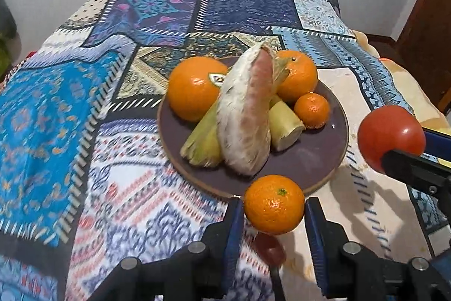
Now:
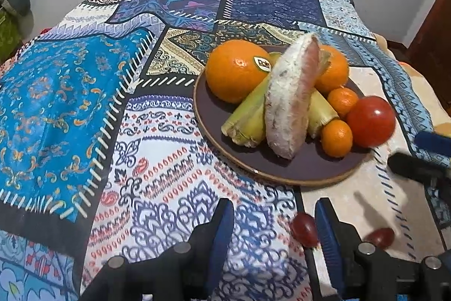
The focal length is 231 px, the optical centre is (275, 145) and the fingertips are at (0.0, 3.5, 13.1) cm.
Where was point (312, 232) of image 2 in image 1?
[275, 252]
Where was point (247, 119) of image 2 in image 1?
[203, 139]
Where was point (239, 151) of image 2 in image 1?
[200, 171]
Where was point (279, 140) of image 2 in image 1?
[234, 158]
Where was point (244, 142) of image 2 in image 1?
[203, 162]
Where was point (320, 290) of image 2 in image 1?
out of view
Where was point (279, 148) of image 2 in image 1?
[236, 166]
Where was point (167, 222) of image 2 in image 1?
[137, 244]
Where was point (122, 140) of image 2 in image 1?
[95, 167]
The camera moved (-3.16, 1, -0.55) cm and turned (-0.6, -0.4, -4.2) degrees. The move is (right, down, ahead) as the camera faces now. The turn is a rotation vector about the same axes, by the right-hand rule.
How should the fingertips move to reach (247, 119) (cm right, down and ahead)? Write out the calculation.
Same point in image 1: (203, 139)
Lens distortion: small
With the camera's turn undone = (203, 139) rotated by (0.6, 0.4, 4.2) degrees = (205, 131)
Disparity in x = 205 - 247 = -42 px
Pixels from centre = 205 - 275 = -70 px
Depth = (focal length × move right - pixels from centre × move ahead) / disparity = (231 × (-3.16) - (-70) × (-0.55)) / (-42) = (-729.96 - 38.5) / (-42) = -768.46 / (-42) = 18.3 cm
Right of the camera = (x - centre x) × depth / focal length = (247 - 275) × 18.3 / 231 = -2.2 cm
Down from the camera = (y - centre y) × depth / focal length = (119 - 145) × 18.3 / 231 = -2.1 cm
From the fingertips = (right, down, depth) - fingertips = (-2.2, -2.1, 18.3) - (0.0, 3.5, 13.1) = (-2.2, -5.6, 5.2) cm
Is that point where the fingertips would close? no
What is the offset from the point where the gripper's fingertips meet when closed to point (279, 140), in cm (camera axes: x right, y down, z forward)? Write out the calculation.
Same point in image 1: (234, 158)
Lens distortion: small
With the camera's turn undone = (234, 158) rotated by (0.6, 0.4, 4.2) degrees = (235, 153)
Disparity in x = 235 - 279 = -44 px
Pixels from centre = 235 - 275 = -40 px
Depth = (focal length × move right - pixels from centre × move ahead) / disparity = (231 × (-3.16) - (-40) × (-0.55)) / (-44) = (-729.96 - 22) / (-44) = -751.96 / (-44) = 17.1 cm
Right of the camera = (x - centre x) × depth / focal length = (279 - 275) × 17.1 / 231 = 0.3 cm
Down from the camera = (y - centre y) × depth / focal length = (140 - 145) × 17.1 / 231 = -0.4 cm
From the fingertips = (right, down, depth) - fingertips = (0.3, -0.4, 17.1) - (0.0, 3.5, 13.1) = (0.3, -3.9, 4.0) cm
Is that point where the fingertips would close? no
